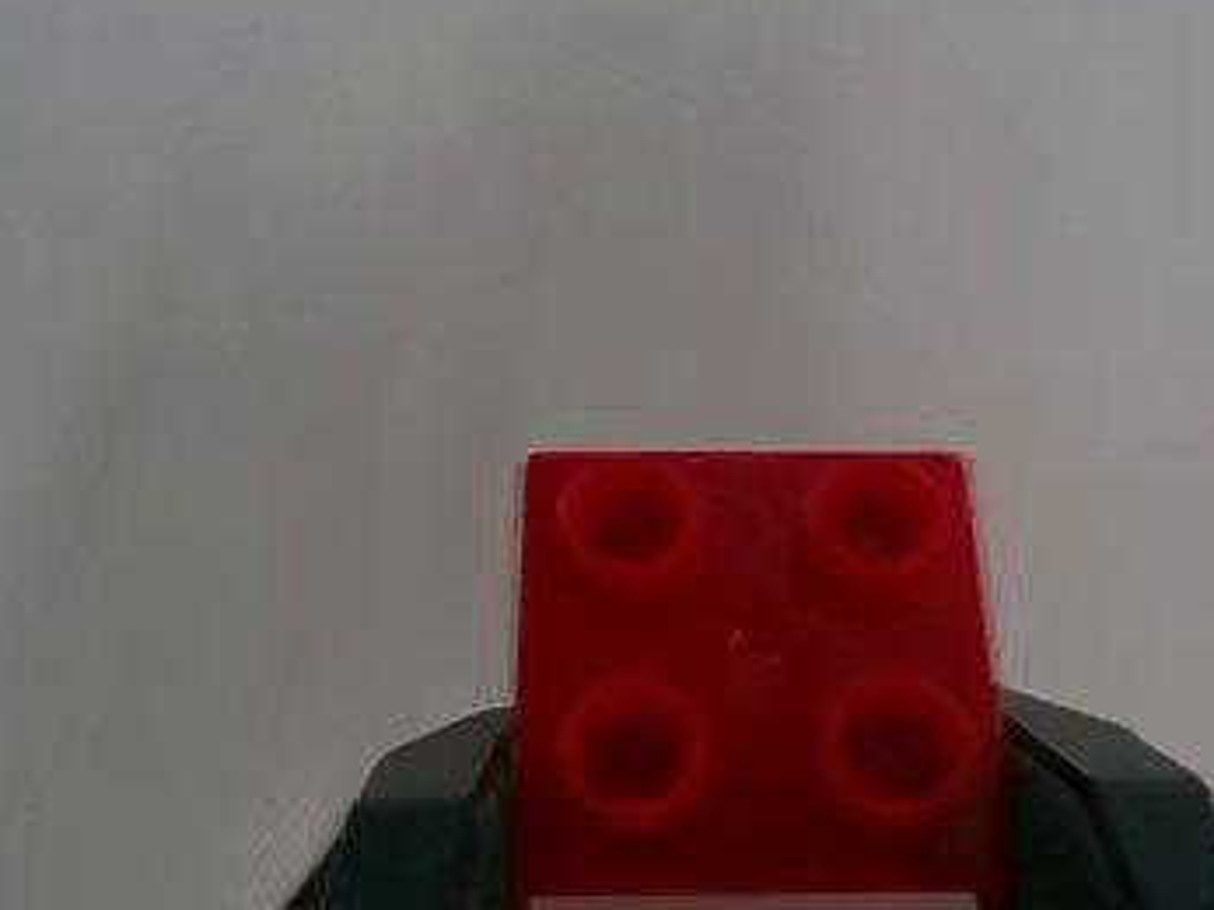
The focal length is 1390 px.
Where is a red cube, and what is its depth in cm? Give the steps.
Position in the image: (760, 820)
Edges: (516, 728), (998, 728)
Apparent size = 998 − 516 = 482 px
True size ≈ 3.0 cm
Distance = focal length × true size / apparent size = 1390 × 3.0 / 482 = 8.7 cm
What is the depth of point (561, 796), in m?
0.085
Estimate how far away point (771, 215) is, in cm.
22.5
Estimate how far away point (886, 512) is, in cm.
9.3
